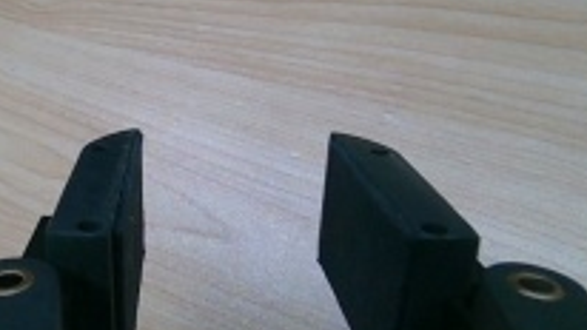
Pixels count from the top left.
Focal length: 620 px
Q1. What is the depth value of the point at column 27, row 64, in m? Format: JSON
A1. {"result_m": 0.196}

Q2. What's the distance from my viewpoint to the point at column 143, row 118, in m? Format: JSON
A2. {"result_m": 0.178}

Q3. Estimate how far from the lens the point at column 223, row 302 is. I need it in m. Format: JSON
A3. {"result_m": 0.144}

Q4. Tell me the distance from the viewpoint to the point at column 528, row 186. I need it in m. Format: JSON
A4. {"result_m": 0.156}

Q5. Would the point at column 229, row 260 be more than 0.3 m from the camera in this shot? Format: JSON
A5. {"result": false}

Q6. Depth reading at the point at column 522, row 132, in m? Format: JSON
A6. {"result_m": 0.165}

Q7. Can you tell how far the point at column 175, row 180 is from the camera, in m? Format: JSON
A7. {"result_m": 0.164}

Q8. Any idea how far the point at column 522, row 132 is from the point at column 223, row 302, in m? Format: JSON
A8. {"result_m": 0.085}

